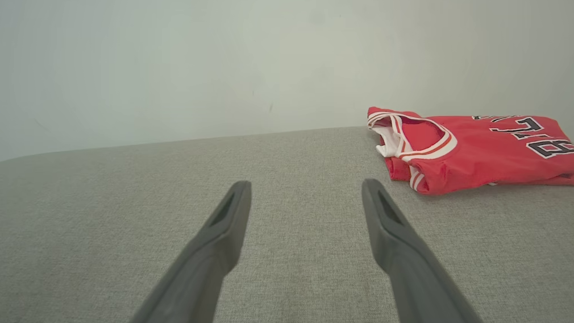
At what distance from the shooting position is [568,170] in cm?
23.3

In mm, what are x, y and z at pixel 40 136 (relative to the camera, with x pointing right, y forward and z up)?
(-615, 737, 63)

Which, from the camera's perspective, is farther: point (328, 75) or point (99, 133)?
point (99, 133)

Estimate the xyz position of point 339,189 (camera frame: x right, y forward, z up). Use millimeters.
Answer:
(55, 286, -29)

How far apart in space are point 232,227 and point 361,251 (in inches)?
6.19

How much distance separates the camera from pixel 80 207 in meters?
0.328

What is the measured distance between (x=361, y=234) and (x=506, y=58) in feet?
1.759

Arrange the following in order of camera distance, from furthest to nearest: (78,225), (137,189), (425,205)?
(137,189), (78,225), (425,205)

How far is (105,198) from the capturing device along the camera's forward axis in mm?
337

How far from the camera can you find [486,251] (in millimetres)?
194

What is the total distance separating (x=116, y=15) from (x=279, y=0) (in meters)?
0.327

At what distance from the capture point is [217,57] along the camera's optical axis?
59.5cm

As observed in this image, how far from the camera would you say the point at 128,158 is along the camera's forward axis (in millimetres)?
443

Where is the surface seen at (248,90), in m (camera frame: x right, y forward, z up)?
(-0.080, 0.614, 0.152)

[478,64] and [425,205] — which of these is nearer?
[425,205]

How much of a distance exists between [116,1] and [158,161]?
0.378m

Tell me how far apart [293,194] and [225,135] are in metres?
0.413

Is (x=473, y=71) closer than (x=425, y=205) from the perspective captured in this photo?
No

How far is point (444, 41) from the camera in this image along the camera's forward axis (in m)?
0.517

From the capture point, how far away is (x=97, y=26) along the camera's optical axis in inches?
23.70

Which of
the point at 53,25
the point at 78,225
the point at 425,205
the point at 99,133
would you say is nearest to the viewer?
the point at 425,205

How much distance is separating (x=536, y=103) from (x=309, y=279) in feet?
2.130

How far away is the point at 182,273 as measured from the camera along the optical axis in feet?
0.230
